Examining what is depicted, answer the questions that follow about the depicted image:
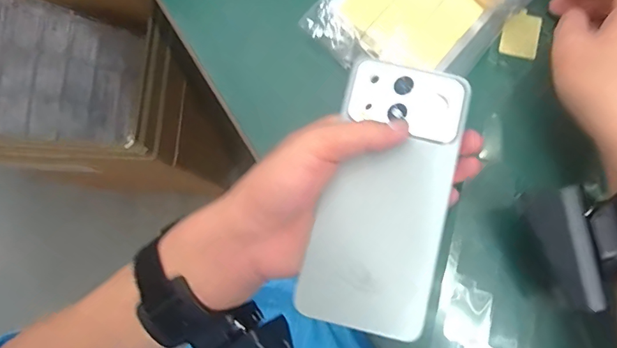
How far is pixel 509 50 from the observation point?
335mm

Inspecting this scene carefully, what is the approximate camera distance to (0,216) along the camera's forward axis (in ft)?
5.143

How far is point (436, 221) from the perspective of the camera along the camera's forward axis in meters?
0.262

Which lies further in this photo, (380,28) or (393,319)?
(380,28)

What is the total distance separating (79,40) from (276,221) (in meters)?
0.739

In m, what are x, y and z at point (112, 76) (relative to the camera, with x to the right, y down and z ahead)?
(-0.348, -0.174, 0.841)

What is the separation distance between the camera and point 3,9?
79.3cm

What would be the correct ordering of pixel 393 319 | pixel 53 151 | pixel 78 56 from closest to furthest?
pixel 393 319, pixel 53 151, pixel 78 56

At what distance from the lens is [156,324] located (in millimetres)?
262

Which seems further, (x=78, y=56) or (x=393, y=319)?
(x=78, y=56)

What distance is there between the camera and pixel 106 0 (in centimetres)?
81.7

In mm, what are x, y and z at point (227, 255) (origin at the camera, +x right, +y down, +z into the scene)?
(-44, 45, 257)

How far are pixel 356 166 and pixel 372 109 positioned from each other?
38 millimetres

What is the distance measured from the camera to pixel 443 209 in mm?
263

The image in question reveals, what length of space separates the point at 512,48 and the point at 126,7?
716mm

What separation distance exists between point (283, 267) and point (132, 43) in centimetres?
74.7

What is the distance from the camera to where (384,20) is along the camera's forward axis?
13.29 inches

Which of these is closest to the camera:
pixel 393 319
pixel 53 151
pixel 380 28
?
pixel 393 319

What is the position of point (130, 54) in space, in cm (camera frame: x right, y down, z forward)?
(-33.2, -22.4, 87.8)

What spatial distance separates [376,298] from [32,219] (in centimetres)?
168.1

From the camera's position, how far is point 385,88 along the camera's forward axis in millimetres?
274

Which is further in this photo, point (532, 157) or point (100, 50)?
point (100, 50)

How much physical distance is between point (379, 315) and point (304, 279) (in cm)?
4.7
